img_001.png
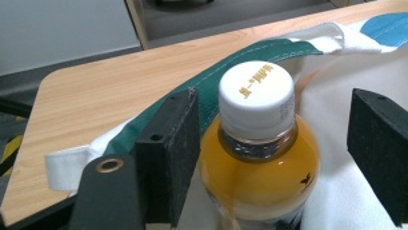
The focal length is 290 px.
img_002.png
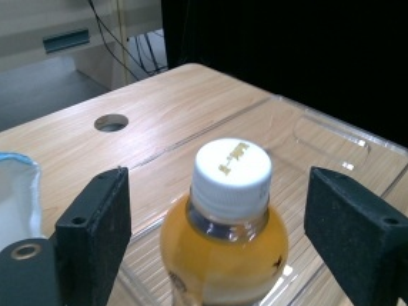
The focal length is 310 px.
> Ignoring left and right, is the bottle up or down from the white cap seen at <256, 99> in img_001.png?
down
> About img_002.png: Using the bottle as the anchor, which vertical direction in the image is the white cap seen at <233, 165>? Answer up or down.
up
